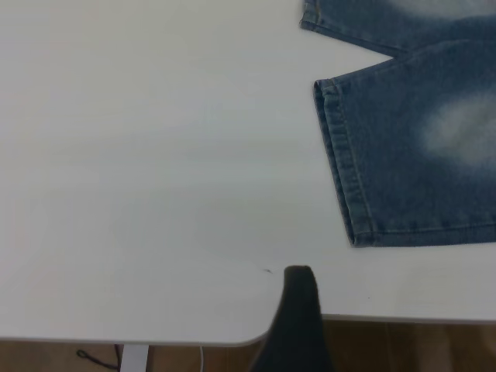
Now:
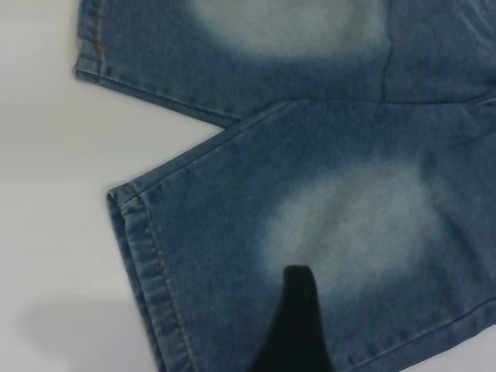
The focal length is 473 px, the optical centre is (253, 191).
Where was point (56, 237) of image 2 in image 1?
[283, 112]
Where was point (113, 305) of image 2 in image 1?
[313, 150]
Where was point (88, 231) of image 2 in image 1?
[301, 110]
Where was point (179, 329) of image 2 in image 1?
[354, 169]
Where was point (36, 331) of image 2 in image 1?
[270, 157]
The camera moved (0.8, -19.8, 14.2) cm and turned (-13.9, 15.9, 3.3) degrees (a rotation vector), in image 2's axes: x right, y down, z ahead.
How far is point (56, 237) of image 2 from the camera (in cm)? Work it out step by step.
Match in image 1: (283, 112)
Lens distortion: small
With the camera's turn undone = (283, 112) rotated by (13.9, -15.9, -3.3) degrees = (138, -15)
Shift in y = -15 − 237 = -252 px
Pixels from centre = -15 − 191 = -206 px
Depth = (focal length × move down − pixels from centre × move ahead) ÷ shift = (473 × (-19.8) − (-206) × 14.2) ÷ (-252) = (-9365.4 − (-2925.2)) ÷ (-252) = -6440.2 ÷ (-252) = 25.6 cm
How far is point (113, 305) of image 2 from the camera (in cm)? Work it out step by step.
Match in image 1: (313, 150)
Lens distortion: small
With the camera's turn undone = (313, 150) rotated by (13.9, -15.9, -3.3) degrees = (174, 29)
Shift in y = 29 − 305 = -276 px
Pixels from centre = 29 − 191 = -162 px
Depth = (focal length × move down − pixels from centre × move ahead) ÷ shift = (473 × (-19.8) − (-162) × 14.2) ÷ (-276) = (-9365.4 − (-2300.4)) ÷ (-276) = -7065 ÷ (-276) = 25.6 cm
